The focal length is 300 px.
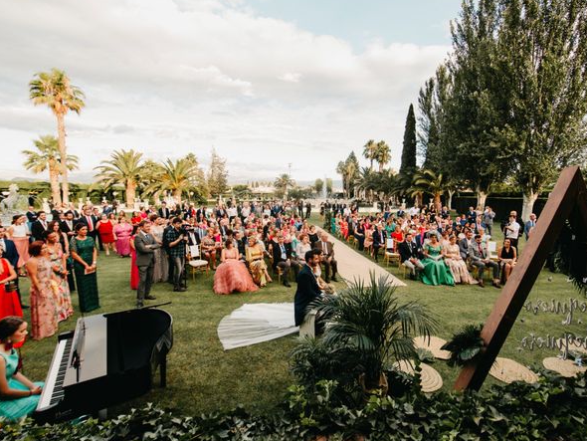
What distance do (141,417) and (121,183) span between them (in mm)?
38747

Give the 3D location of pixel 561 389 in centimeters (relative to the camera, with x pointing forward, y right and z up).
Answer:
(261, 241, -152)

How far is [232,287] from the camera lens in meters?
8.47

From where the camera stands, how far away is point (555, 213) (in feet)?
10.0

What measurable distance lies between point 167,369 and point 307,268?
2808 mm

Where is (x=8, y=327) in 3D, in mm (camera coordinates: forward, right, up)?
(3103, -2905, -1090)

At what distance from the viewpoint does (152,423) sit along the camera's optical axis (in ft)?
7.92

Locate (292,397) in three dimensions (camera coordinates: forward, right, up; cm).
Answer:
(267, -1, -160)

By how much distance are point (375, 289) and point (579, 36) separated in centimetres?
2079

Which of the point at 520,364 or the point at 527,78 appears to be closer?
the point at 520,364

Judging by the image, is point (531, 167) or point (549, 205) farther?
point (531, 167)

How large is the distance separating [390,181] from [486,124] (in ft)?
71.2

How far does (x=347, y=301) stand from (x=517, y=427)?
176cm

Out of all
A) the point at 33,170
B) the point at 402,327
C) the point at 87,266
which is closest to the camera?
the point at 402,327

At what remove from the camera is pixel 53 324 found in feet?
19.1

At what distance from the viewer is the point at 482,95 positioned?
17273 mm

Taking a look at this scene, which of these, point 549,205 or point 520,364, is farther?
point 520,364

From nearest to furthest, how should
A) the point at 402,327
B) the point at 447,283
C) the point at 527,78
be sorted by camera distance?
the point at 402,327 → the point at 447,283 → the point at 527,78

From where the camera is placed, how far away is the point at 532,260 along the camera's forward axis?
2.98 m

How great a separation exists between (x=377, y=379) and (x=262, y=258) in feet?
21.4

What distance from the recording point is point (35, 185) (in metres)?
31.7

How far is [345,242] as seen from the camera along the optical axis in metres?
17.5

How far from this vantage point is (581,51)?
15163 millimetres
